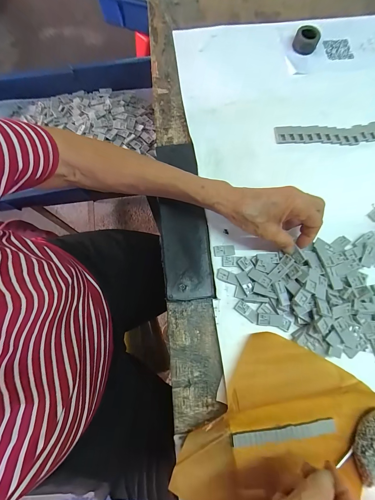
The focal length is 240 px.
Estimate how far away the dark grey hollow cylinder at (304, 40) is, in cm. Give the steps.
Endpoints: (312, 25), (299, 54)
Real size ~ 5.1 cm
Size in pixels = sqrt((312 - 299)**2 + (54 - 25)**2) = 32 px
Distance = focal length * real size / size in pixels = 240 * 5.1 / 32 = 38.2 cm
